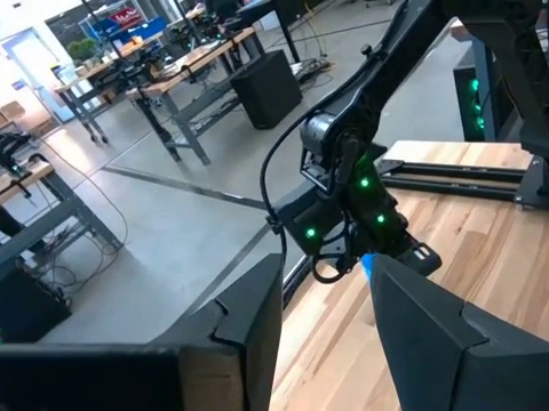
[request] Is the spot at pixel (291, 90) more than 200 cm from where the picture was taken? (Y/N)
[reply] Y.
